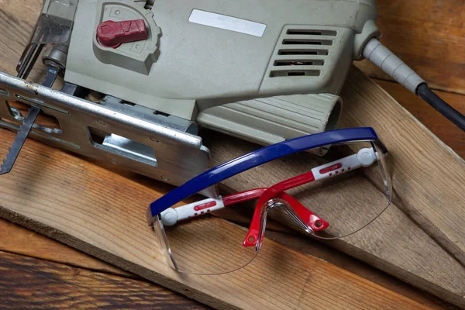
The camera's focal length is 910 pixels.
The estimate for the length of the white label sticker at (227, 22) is 5.0 cm.
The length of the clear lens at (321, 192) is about 15.9 cm.
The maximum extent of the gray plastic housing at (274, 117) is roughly 9.1 cm.
